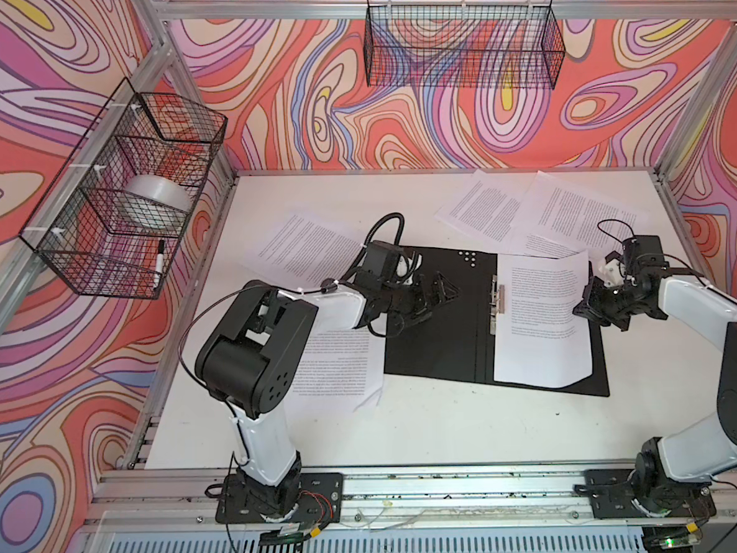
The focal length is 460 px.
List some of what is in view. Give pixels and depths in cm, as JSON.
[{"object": "metal folder clip", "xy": [498, 299], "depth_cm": 97.8}, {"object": "white tape roll", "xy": [149, 204], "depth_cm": 70.9}]
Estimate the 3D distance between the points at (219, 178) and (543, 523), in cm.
108.1
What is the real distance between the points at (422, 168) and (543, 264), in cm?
43.6
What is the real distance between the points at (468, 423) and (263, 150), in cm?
85.2
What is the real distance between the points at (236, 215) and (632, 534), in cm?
105.8
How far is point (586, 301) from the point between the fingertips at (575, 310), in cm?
11.1
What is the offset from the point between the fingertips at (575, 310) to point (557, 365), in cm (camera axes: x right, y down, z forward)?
-4.8, 9.8, -4.4
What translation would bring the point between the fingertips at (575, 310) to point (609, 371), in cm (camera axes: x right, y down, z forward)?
5.2, 11.0, -4.8
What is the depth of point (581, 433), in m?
0.85
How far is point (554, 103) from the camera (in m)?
1.13
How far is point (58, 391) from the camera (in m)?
0.69
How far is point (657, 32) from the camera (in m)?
1.00
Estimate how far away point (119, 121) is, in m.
0.78
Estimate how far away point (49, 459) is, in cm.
66.6
